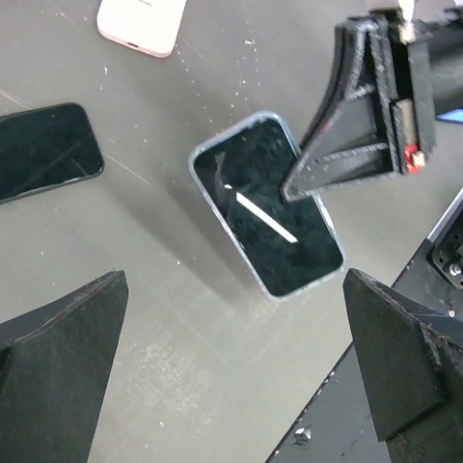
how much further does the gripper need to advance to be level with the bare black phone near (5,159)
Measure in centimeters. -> 16.7 cm
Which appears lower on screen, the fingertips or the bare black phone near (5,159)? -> The fingertips
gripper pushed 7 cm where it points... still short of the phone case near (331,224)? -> Yes
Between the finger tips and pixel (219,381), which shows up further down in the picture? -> Pixel (219,381)
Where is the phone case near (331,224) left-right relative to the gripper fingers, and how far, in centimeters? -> Right by 7.6 cm
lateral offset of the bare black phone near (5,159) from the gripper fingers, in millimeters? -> Left by 194 mm
